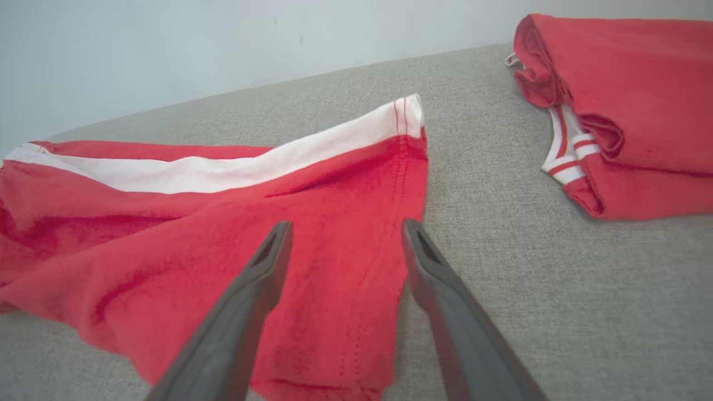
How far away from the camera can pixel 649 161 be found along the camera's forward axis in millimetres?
120

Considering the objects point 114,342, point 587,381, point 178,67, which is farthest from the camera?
point 178,67

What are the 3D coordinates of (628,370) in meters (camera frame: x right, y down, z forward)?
(0.101, 0.056, 0.097)

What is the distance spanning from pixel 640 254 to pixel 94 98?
0.887 m

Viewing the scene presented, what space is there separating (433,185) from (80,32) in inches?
28.23

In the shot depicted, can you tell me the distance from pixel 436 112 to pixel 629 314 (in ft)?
0.562

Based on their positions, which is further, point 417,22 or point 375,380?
point 417,22

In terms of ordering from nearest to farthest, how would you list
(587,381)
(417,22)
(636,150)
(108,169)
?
(587,381)
(636,150)
(108,169)
(417,22)

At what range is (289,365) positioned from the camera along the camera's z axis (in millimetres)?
119

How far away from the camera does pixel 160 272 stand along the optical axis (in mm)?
158

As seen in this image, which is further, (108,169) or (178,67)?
(178,67)

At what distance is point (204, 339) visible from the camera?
61 mm

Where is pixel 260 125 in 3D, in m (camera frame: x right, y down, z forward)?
(-0.093, -0.092, 0.262)

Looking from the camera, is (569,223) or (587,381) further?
(569,223)

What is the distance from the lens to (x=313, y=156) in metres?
0.175

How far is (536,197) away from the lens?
0.147 meters

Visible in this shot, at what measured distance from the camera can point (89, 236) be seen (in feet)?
0.601

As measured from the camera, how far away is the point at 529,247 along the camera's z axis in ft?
0.432

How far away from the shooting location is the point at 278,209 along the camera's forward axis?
16.7 centimetres

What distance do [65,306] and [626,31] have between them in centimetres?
40.9

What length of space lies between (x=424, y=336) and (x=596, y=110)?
0.146m

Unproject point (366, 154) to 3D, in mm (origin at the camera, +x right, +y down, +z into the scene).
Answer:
(5, -40, 165)

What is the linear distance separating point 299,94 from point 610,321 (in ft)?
1.021
